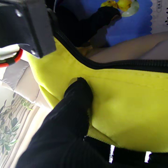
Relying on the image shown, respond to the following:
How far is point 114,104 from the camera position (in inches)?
3.81

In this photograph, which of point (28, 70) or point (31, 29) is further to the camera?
point (28, 70)

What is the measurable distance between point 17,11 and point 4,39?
0.029 metres

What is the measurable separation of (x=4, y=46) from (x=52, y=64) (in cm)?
4.0

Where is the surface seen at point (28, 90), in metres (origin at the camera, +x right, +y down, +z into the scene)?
(-0.306, 0.034, 0.749)

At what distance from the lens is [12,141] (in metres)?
0.675

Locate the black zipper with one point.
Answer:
[165, 66]

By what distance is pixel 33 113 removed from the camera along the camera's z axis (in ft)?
2.250

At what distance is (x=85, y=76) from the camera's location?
0.116m

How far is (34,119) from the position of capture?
26.45 inches

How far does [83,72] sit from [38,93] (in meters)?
0.647

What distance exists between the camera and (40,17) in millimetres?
93

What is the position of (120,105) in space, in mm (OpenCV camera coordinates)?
(28, 16, 94)

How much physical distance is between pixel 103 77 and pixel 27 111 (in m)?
0.691

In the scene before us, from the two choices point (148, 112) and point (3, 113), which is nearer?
point (148, 112)

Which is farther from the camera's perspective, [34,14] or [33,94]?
[33,94]

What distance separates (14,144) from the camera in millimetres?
666

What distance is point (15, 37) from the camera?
4.10 inches
